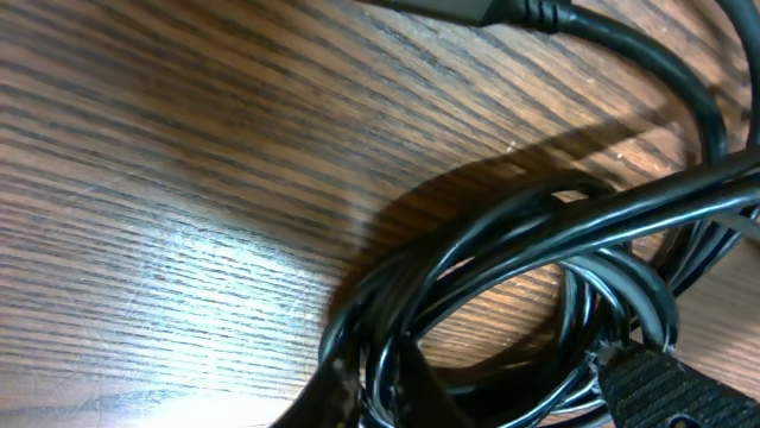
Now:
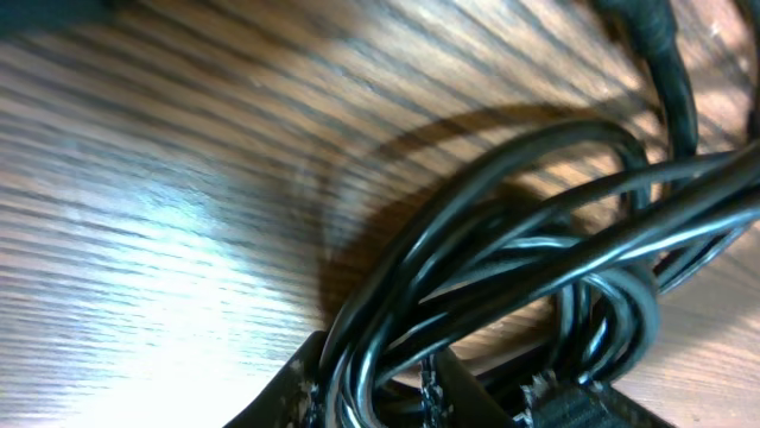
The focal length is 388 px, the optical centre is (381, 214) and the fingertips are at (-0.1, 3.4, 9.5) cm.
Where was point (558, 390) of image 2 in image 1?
[626, 353]
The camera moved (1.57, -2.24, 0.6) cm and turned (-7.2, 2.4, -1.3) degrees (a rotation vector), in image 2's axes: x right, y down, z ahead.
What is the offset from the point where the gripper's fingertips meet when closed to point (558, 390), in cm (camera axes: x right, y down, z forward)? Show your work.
Match in image 1: (626, 353)
Lens distortion: small
Without the rotation = (626, 353) rotated by (7.2, -2.4, 1.3) degrees = (593, 302)
Parallax in y = 302 − 390 = -88 px
Pixels from centre = 302 − 214 = 88 px
Depth = (focal length × move down − pixels from centre × move ahead) / parallax = (388 × (-2.24) − 88 × 0.6) / (-88) = (-869.12 − 52.8) / (-88) = -921.92 / (-88) = 10.5 cm
Right of the camera = (x − centre x) × depth / focal length = (558 − 381) × 10.5 / 388 = 4.8 cm
Down from the camera = (y − centre y) × depth / focal length = (390 − 214) × 10.5 / 388 = 4.8 cm
Offset = (right, down, depth) − fingertips = (4.8, 4.8, 10.5) − (-0.1, 3.4, 9.5) = (4.9, 1.4, 1.0) cm
Would closing now pinch that exact spot? maybe
